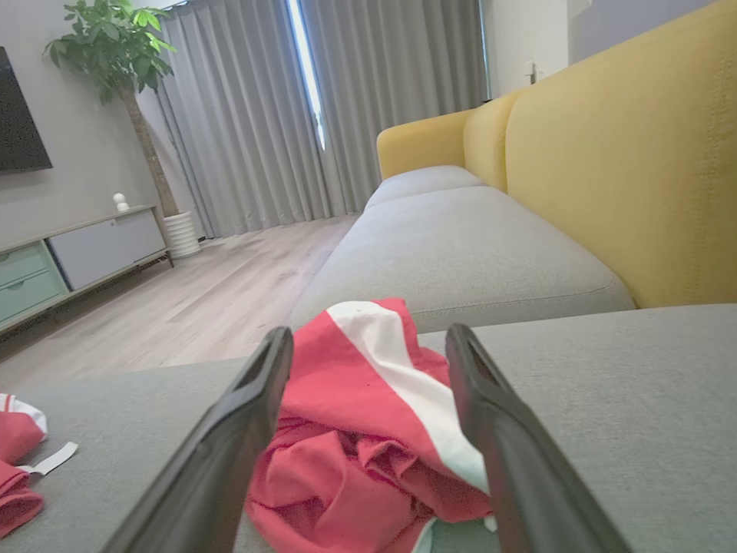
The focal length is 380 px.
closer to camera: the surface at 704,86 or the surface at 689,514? The surface at 689,514
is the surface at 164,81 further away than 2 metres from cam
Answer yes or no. Yes
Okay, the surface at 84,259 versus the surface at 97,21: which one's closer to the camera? The surface at 84,259
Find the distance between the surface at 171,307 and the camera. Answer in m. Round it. 2.0 metres
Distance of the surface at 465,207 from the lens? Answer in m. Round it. 1.1 metres
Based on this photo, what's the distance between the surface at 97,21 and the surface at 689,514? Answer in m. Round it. 3.7 metres
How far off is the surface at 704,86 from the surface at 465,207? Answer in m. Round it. 0.7 metres
